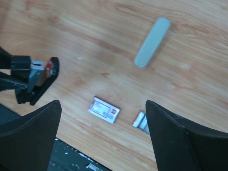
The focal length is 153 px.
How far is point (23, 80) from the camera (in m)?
0.220
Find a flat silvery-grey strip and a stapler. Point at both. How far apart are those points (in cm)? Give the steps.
Flat silvery-grey strip: at (152, 43), depth ≈ 30.0 cm
Stapler: at (36, 76), depth ≈ 22.3 cm
Offset in the image plane ≈ 20.5 cm
Depth offset = 30.0 - 22.3 = 7.7 cm
Total distance = √(offset in the image plane² + depth offset²) = √(20.5² + 7.7²) = 21.9 cm
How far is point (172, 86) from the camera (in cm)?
33.6
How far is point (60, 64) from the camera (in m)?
0.391
